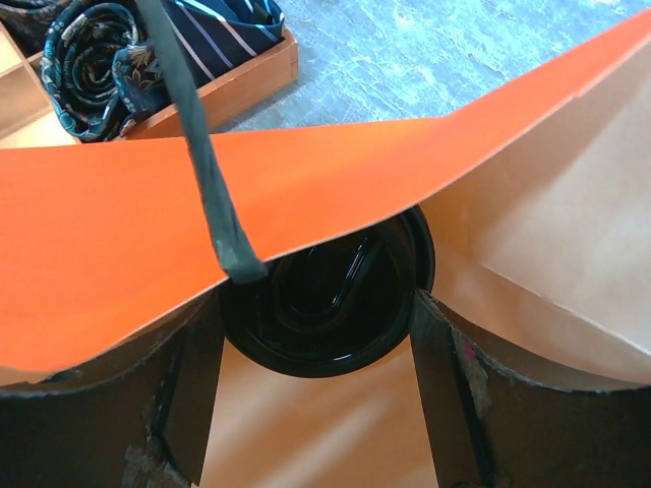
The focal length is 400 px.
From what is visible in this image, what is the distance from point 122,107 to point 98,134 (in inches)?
0.97

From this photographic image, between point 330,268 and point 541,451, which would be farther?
point 330,268

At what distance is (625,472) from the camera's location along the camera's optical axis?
0.159 ft

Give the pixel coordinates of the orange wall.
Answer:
[153, 244]

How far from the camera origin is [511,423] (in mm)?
69

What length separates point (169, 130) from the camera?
0.954 feet

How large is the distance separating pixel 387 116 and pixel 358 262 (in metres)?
0.238

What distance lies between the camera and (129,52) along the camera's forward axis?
9.70 inches

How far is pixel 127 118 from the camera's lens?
0.266m

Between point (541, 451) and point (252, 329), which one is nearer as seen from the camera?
point (541, 451)

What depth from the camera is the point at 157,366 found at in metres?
0.085

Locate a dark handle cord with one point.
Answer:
[203, 153]

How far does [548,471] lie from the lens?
0.063 metres

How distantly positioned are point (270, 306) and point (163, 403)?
65mm

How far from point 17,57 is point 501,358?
0.355 metres

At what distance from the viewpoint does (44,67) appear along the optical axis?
24.6 cm

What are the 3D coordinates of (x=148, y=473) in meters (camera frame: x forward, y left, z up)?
(0.080, 0.036, -0.046)

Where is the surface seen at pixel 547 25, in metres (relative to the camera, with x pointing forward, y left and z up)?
(0.377, -0.215, 0.210)

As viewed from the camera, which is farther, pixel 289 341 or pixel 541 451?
pixel 289 341
